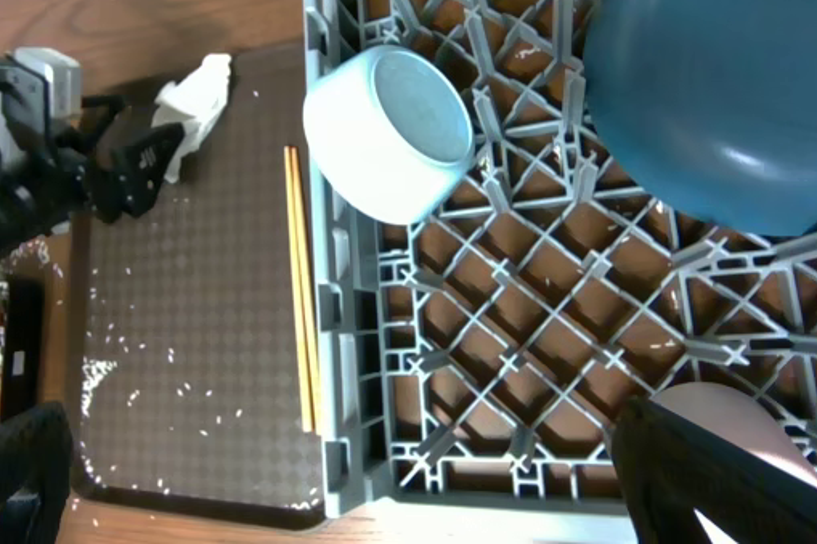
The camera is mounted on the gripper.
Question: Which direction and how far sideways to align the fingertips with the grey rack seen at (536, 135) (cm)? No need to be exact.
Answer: 13 cm to the right

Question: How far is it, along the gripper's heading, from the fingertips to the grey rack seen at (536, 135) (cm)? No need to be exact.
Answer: 31 cm

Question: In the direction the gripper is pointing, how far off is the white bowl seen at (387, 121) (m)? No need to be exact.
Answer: 0.23 m

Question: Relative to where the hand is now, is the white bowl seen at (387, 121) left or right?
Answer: right

